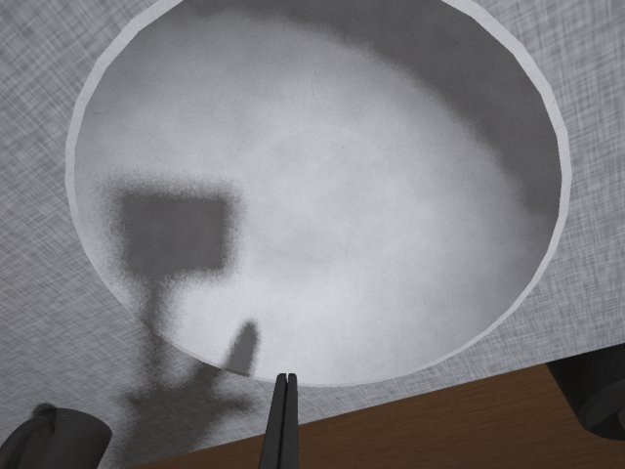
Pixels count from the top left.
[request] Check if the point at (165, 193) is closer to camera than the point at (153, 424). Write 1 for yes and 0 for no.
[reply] 1
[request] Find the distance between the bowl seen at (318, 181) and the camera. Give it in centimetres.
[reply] 16.8 centimeters, roughly.
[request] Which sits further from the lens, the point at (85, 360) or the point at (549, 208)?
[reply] The farther one is the point at (85, 360).
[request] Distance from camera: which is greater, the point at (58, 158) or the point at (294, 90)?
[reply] The point at (58, 158) is further away.
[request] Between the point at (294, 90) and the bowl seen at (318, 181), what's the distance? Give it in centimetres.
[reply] Just about 4.3 centimeters.
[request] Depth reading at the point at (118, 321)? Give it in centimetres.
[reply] 23.7 centimeters, roughly.
